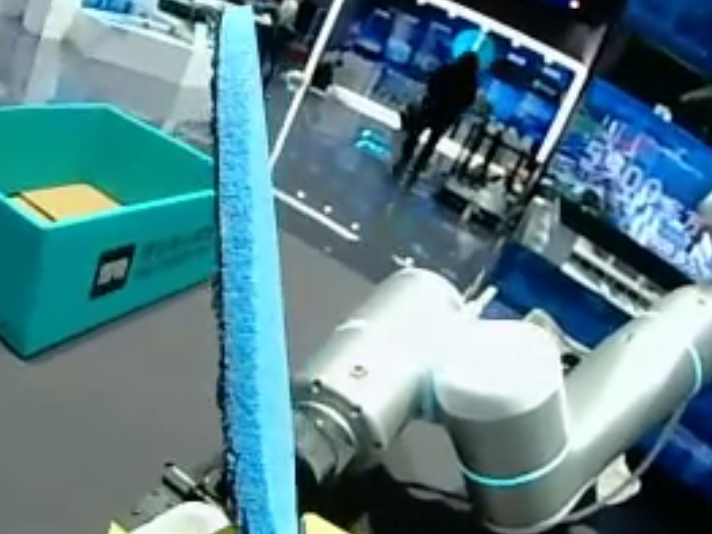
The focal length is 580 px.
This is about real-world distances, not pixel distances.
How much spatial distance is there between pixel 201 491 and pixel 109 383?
0.627 ft

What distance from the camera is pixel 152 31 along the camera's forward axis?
439.9 cm

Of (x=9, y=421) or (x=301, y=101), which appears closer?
(x=9, y=421)

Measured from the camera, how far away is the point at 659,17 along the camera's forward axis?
6.341ft

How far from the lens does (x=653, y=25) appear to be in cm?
196.0

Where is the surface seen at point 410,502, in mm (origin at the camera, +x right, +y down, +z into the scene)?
(57, 232, 534)

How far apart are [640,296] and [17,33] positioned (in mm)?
5279

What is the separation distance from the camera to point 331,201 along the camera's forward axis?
13.342ft

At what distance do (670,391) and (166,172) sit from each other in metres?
0.696

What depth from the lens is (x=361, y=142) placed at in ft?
17.973

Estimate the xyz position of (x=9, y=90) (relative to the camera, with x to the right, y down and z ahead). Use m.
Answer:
(-2.323, -1.254, 3.268)

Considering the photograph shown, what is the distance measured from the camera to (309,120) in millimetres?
5514

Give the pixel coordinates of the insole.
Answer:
[247, 288]

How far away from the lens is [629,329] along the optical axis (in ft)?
1.637

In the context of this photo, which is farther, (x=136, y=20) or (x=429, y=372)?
(x=136, y=20)

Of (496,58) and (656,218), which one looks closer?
(656,218)

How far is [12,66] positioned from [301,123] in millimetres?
2727

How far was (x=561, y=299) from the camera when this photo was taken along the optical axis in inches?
84.89
